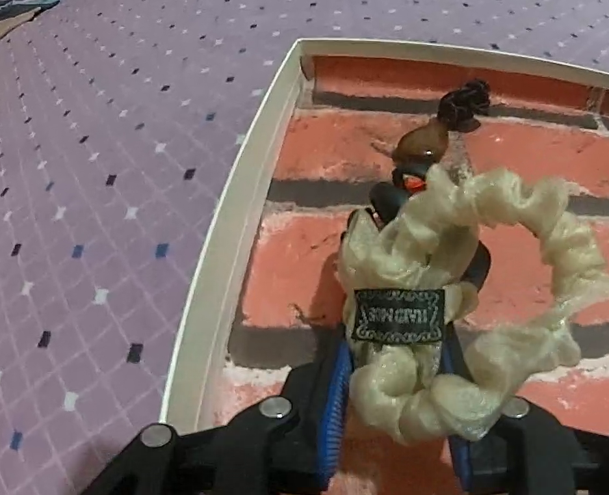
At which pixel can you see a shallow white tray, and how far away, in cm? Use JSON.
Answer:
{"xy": [234, 191], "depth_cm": 15.6}

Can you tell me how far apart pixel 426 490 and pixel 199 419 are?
0.07m

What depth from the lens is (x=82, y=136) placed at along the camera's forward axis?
260mm

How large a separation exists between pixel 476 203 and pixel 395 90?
0.18m

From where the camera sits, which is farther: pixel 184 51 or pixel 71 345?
pixel 184 51

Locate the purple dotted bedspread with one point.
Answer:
(34,224)

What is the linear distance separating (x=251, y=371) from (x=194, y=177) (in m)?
0.12

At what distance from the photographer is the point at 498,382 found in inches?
2.81

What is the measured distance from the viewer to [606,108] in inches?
8.40

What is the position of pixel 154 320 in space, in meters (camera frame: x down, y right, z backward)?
(0.031, -0.065, -0.160)

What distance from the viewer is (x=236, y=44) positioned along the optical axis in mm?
317

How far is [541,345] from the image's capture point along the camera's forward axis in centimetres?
6.9

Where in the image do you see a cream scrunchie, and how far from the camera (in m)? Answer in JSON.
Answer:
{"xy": [521, 256], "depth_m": 0.155}

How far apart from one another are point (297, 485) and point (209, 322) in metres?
0.07

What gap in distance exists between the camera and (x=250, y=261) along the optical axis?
169 mm

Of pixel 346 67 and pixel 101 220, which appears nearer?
pixel 101 220

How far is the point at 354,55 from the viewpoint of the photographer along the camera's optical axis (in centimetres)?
23.2

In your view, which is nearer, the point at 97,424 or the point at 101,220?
the point at 97,424

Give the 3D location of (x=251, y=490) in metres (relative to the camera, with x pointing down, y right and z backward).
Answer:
(0.040, -0.011, -0.058)

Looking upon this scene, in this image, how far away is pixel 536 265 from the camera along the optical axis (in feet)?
0.50
